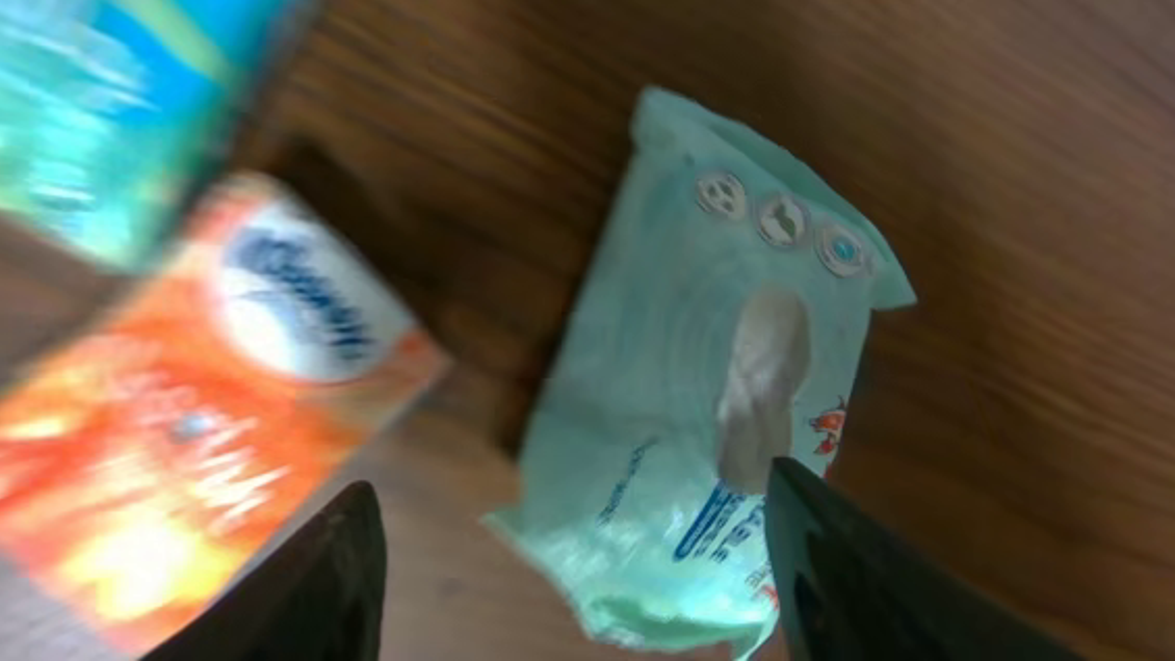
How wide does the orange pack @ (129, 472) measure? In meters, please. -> ~0.047 meters
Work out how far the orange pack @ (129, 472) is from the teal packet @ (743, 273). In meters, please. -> ~0.121 meters
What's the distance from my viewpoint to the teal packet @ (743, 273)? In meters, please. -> ~0.144 meters
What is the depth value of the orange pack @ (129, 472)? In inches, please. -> ~4.4 inches
